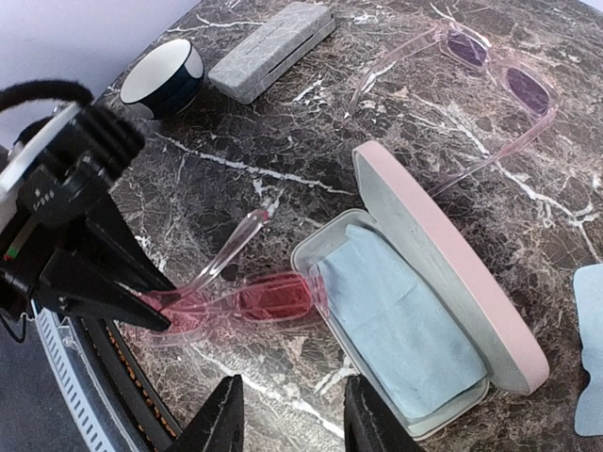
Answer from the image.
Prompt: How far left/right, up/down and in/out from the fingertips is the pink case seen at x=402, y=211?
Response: 56 millimeters to the right, then 25 millimeters up, then 87 millimeters forward

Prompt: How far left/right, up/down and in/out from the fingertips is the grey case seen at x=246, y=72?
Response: 51 millimeters to the left, then 99 millimeters up, then 292 millimeters forward

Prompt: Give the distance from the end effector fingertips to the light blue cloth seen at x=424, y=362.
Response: 130 millimeters

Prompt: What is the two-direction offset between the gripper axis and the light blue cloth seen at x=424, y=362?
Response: 85 millimeters to the right, then 72 millimeters down

